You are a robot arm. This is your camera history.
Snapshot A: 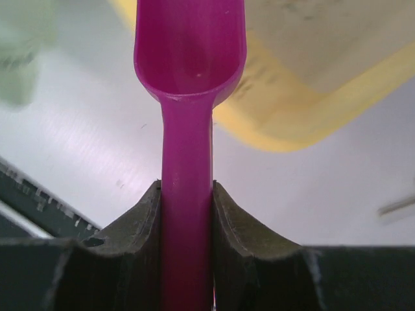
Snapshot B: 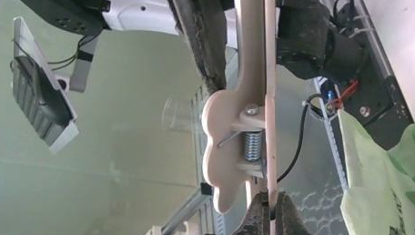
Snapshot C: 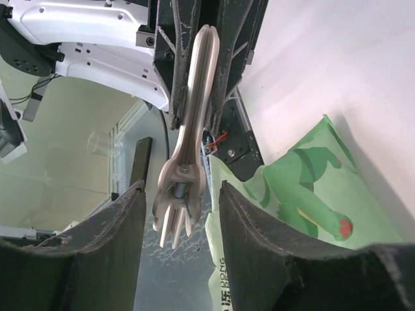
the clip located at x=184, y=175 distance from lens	0.134 m
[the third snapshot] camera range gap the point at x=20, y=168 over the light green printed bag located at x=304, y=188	1.068 m
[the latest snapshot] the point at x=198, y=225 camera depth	0.567 m
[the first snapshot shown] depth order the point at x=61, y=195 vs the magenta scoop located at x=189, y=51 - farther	The point at x=61, y=195
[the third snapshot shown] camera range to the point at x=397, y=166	0.355 m
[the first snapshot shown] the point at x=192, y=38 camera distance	0.152 m
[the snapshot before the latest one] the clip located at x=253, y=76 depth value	0.131 m
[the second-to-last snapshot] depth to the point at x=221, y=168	0.132 m
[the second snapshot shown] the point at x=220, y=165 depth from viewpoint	0.132 m
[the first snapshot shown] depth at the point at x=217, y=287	0.104 m
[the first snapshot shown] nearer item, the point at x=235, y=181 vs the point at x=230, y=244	The point at x=230, y=244
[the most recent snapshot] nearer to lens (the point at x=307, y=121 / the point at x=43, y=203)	The point at x=307, y=121
